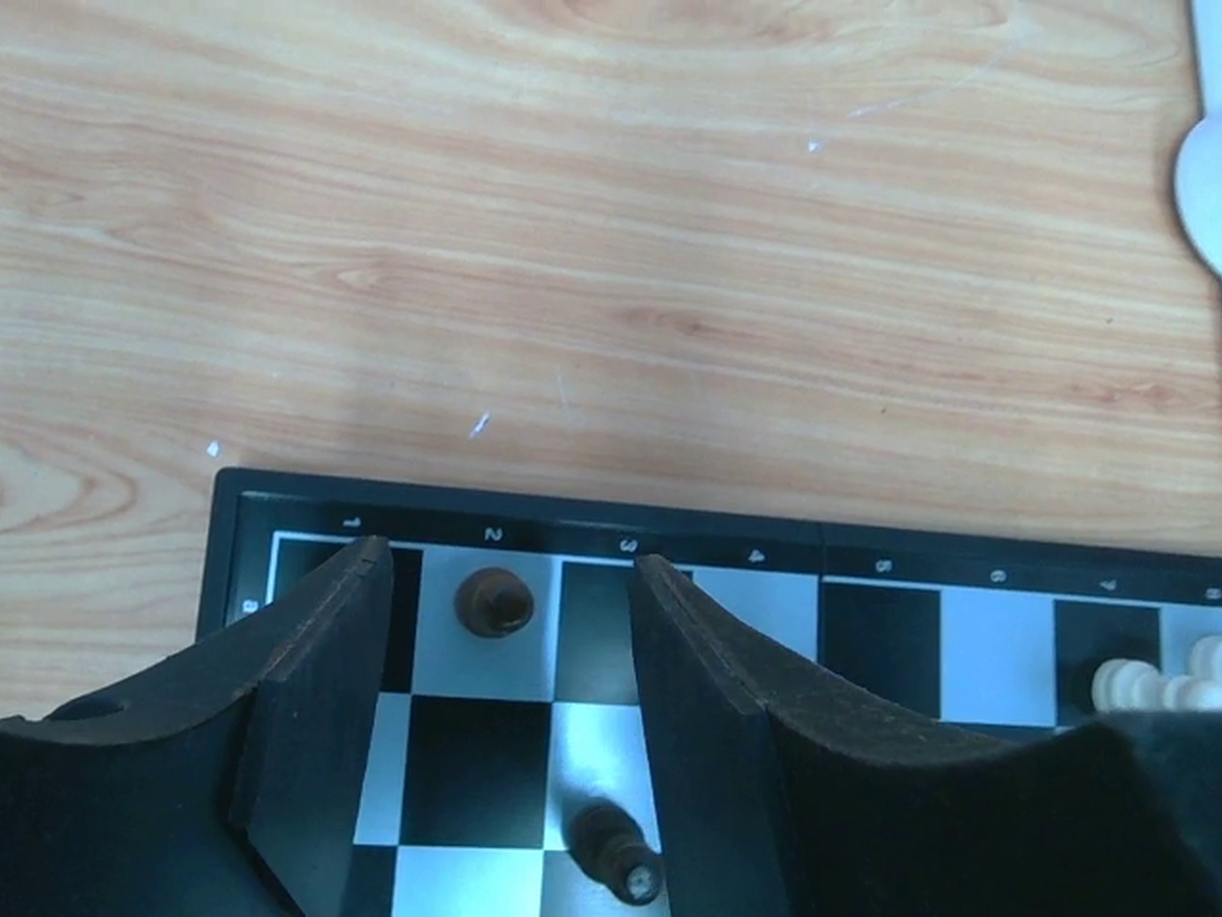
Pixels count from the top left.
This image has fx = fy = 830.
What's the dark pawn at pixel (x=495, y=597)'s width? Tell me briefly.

0.015 metres wide.

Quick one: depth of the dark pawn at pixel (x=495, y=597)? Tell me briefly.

0.179 metres or so.

